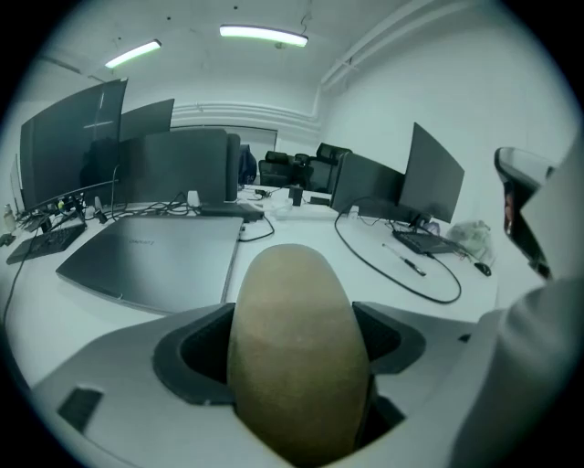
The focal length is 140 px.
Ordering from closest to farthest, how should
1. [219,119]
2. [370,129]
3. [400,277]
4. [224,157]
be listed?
[400,277] < [224,157] < [370,129] < [219,119]

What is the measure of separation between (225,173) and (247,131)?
3.223 meters

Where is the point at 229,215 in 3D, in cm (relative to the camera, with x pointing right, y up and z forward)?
(-18.0, 5.2, 36.8)

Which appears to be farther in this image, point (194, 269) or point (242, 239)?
point (242, 239)

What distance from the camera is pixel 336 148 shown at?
1.155 m

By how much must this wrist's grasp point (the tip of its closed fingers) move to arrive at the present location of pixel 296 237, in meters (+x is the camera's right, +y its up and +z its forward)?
(0.000, 0.045, 0.235)

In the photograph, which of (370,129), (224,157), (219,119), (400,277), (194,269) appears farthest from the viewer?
(219,119)

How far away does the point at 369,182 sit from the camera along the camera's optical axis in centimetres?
52.0

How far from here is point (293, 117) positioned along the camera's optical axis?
7.815ft

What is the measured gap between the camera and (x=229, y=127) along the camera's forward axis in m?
2.516

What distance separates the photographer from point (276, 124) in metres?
2.614

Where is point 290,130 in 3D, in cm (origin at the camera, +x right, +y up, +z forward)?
(-5.5, 239.5, 274.7)

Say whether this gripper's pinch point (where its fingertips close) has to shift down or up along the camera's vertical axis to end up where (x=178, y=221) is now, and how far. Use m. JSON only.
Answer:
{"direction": "up", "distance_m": 0.083}

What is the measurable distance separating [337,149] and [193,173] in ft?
4.069

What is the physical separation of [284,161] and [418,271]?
2.191m

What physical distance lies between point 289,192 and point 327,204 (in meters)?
0.181

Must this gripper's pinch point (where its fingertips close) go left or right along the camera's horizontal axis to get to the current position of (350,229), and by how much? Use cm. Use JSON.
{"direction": "right", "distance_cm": 19.0}

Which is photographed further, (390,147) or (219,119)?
(219,119)

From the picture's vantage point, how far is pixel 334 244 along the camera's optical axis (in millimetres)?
340

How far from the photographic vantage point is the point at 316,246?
322 millimetres

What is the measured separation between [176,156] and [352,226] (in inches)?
25.57

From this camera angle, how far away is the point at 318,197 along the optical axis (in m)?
0.597

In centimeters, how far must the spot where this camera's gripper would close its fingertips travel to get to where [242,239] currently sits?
22.8

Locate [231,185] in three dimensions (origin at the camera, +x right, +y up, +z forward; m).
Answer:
(-0.215, 0.170, 0.443)

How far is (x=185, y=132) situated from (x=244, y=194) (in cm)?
41.6

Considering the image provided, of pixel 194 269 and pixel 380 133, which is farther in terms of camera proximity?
pixel 380 133

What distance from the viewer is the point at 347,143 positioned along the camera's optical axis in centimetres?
192.4
